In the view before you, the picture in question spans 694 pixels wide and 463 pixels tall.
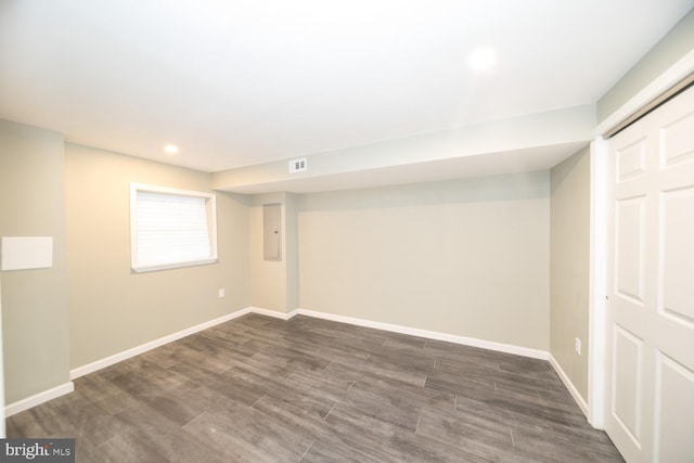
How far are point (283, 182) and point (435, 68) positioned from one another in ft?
7.54

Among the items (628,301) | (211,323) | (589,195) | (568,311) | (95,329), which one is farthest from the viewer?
(211,323)

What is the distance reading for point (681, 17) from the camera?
107cm

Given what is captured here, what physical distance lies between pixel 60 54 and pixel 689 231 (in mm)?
3272

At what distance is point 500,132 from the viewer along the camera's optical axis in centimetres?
199

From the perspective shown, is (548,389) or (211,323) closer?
(548,389)

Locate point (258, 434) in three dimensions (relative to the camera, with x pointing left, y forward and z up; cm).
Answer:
(65, 173, -148)

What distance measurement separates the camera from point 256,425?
1809 millimetres

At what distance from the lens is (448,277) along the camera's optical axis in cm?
310

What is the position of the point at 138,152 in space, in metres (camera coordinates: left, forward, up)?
(2.42, 2.75, 0.92)

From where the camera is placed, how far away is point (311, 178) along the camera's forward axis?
2.94 meters

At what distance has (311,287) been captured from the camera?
13.3 feet

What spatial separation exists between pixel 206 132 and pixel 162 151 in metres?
0.93

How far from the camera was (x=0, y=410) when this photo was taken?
107cm

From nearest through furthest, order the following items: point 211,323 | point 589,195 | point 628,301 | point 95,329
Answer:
point 628,301
point 589,195
point 95,329
point 211,323

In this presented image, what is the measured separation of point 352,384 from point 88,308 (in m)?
2.87

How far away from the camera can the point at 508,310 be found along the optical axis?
9.21ft

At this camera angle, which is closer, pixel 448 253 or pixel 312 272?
pixel 448 253

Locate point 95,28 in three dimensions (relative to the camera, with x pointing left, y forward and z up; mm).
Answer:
(1158, 1093, 936)

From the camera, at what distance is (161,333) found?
307 cm

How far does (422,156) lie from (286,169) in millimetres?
1673

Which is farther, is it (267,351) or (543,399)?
(267,351)

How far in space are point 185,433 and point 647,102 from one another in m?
3.59
